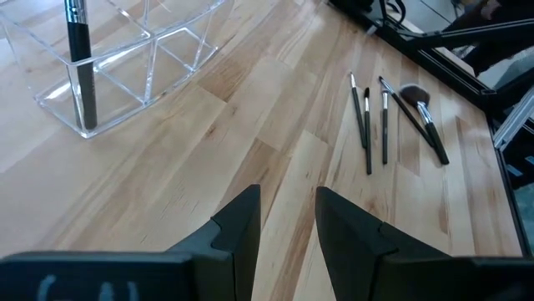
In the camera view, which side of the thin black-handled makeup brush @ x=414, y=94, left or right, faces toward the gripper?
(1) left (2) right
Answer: 1
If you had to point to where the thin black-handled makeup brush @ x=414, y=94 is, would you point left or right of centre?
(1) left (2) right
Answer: 2
